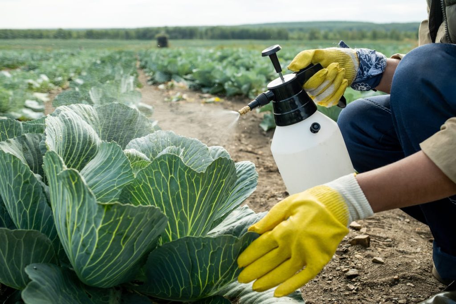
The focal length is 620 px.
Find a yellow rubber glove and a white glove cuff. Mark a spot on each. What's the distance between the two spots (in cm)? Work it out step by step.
Yellow rubber glove: at (301, 235), depth ≈ 94.2 cm
White glove cuff: at (352, 196), depth ≈ 96.9 cm
Offset across the image ≈ 10.0 cm
Depth offset = 96.9 - 94.2 = 2.7 cm
Distance = sqrt(offset across the image^2 + depth offset^2) = sqrt(10.0^2 + 2.7^2) = 10.4 cm
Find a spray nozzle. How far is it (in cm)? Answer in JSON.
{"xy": [258, 102], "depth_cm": 114.7}
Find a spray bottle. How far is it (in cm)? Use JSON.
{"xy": [301, 131], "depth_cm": 112.3}
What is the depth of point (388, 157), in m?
1.37
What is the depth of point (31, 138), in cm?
103.8
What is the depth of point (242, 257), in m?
0.96
